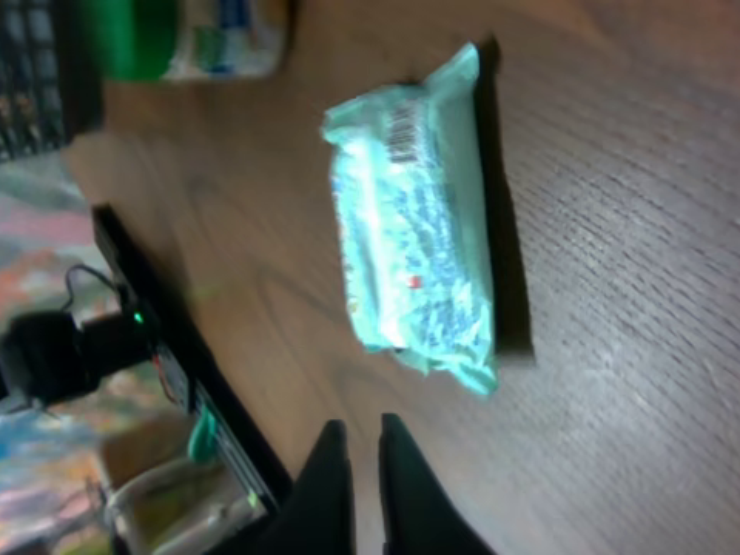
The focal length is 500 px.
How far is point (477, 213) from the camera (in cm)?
18.6
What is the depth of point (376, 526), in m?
0.33
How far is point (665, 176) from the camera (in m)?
0.14
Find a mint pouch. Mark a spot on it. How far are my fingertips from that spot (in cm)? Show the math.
Where the fingertips would meet: at (350, 459), depth: about 9.5 cm
Mint pouch: at (398, 131), depth: about 18.6 cm
Forward = object depth - fingertip depth = 18.6 - 9.5 = 9.1 cm
Right of the fingertips: about 1.8 cm
Down from the fingertips: about -8.8 cm
Total distance = sqrt(forward^2 + right^2 + down^2) = sqrt(9.1^2 + 1.8^2 + (-8.8)^2) = 12.8 cm
